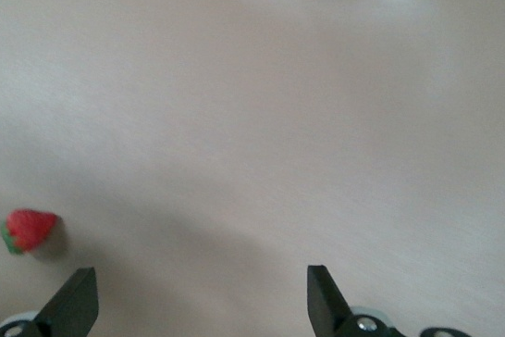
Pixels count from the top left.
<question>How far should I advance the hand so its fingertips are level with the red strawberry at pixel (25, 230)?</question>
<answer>0.102 metres</answer>
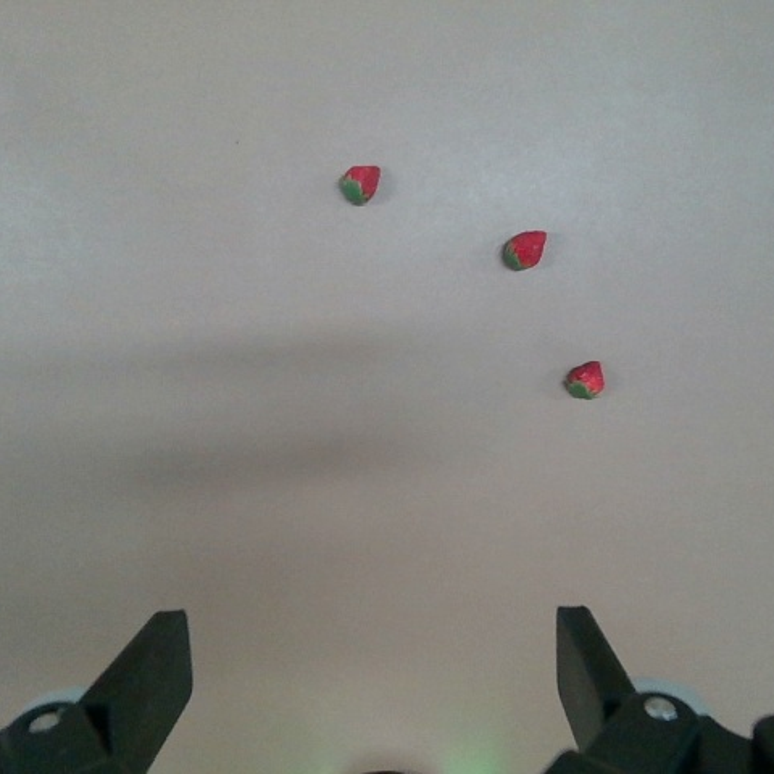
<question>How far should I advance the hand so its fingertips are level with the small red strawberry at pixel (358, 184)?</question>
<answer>0.401 metres</answer>
